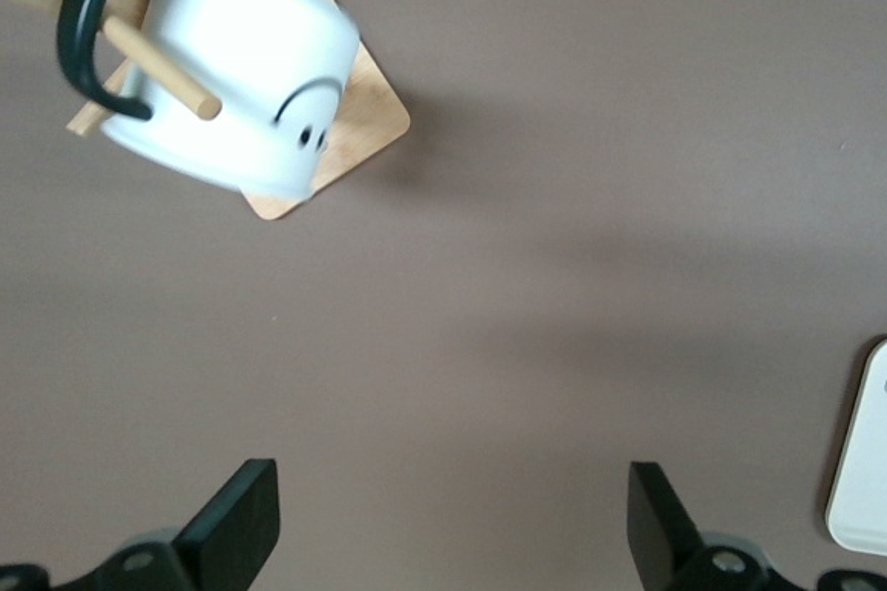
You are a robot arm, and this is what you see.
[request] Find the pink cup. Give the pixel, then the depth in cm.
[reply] I don't see any pink cup in this image.
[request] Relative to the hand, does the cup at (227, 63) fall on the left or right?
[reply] left
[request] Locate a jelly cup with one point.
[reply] I can't see the jelly cup here.
